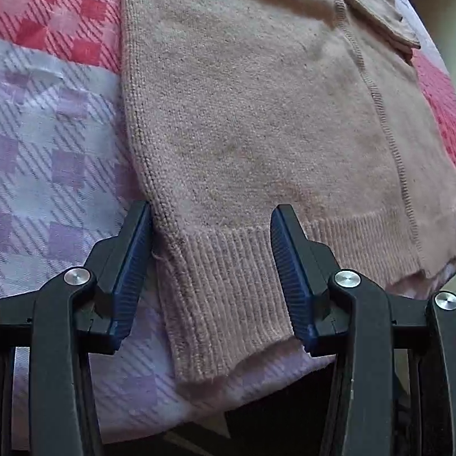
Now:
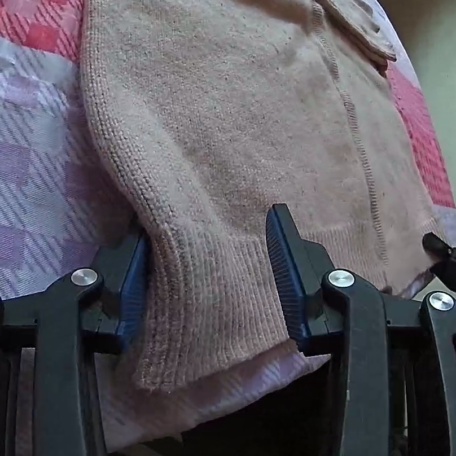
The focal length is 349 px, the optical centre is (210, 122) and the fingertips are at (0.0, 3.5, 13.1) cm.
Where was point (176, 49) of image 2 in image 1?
[209, 54]
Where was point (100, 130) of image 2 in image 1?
[137, 136]
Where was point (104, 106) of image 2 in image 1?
[142, 115]
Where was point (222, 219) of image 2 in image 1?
[261, 210]
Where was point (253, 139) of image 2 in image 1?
[286, 134]
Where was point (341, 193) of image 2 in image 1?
[373, 181]
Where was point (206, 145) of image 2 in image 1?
[244, 142]
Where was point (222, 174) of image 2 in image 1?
[260, 167]
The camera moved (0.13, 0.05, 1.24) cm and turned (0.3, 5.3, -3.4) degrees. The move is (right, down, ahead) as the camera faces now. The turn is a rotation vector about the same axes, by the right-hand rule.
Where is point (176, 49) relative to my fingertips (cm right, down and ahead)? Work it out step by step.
Match in image 1: (209, 54)
Lens distortion: small
With the camera's turn undone = (209, 54) rotated by (-0.3, -5.3, 3.4) degrees = (181, 55)
Shift in y = 55 − 49 = 6 px, too small to triangulate
Depth ≈ 17.0 cm
Right of the camera = (x − centre x) × depth ÷ focal length = (176 − 210) × 17.0 ÷ 349 = -1.7 cm
Down from the camera = (y − centre y) × depth ÷ focal length = (49 − 122) × 17.0 ÷ 349 = -3.6 cm
From the fingertips = (right, down, depth) − fingertips = (-1.7, -3.6, 17.0) − (0.0, 3.5, 13.1) = (-1.7, -7.1, 3.9) cm
Is that point where the fingertips would close? no
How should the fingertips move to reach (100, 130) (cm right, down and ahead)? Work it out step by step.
Match in image 1: (137, 136)
Lens distortion: too large to triangulate
Depth ≈ 11.1 cm
Right of the camera = (x − centre x) × depth ÷ focal length = (100 − 210) × 11.1 ÷ 349 = -3.5 cm
Down from the camera = (y − centre y) × depth ÷ focal length = (130 − 122) × 11.1 ÷ 349 = 0.3 cm
From the fingertips = (right, down, depth) − fingertips = (-3.5, 0.3, 11.1) − (0.0, 3.5, 13.1) = (-3.5, -3.2, -2.0) cm
Is that point where the fingertips would close? no
